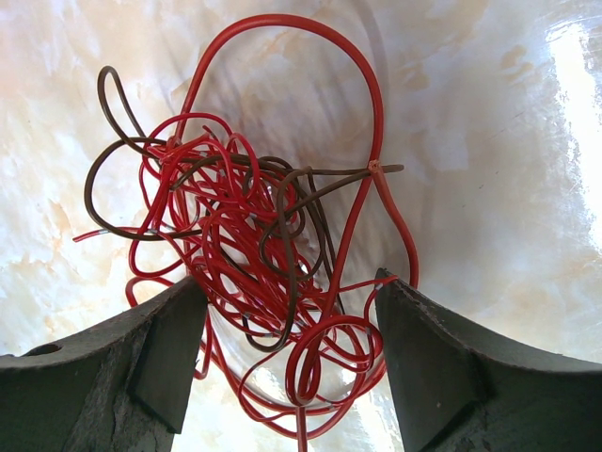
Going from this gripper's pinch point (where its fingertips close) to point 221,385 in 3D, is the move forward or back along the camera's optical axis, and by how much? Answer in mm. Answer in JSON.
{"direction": "forward", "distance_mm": 77}

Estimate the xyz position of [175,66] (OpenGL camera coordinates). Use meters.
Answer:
(-0.052, 0.067, -0.151)

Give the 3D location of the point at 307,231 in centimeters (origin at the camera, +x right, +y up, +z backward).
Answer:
(0.3, -0.1, -15.5)

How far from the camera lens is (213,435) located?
252mm

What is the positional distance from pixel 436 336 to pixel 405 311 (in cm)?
2.3

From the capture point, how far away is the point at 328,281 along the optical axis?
15.8cm

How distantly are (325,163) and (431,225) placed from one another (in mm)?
45

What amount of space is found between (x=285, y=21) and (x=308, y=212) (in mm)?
68

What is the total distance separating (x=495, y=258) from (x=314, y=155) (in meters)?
0.075

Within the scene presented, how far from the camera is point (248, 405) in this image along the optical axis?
21.5 centimetres

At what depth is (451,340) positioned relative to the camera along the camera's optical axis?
0.082 metres

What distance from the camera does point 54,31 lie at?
0.554 ft

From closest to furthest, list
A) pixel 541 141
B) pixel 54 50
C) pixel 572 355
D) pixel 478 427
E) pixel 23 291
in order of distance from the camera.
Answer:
pixel 478 427
pixel 541 141
pixel 572 355
pixel 54 50
pixel 23 291

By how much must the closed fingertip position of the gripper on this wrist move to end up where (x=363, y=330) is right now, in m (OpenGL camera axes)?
(0.030, -0.023, -0.006)

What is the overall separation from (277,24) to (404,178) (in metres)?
0.070

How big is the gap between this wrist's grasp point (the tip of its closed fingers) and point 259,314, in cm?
2.1

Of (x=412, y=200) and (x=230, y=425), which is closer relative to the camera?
(x=412, y=200)

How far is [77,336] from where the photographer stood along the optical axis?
0.084m

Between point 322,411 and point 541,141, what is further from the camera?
point 322,411

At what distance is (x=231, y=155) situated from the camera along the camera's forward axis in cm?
13.7

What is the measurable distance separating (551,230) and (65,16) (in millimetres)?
214

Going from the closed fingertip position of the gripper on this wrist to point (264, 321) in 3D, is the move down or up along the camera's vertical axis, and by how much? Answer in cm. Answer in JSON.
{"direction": "down", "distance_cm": 1.9}

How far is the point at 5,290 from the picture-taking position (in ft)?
0.960

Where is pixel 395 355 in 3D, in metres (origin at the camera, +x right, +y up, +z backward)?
(0.030, -0.041, -0.118)

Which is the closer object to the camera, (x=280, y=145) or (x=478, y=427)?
(x=478, y=427)

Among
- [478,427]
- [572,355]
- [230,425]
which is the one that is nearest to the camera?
[478,427]

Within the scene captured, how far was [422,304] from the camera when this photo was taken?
10.7cm
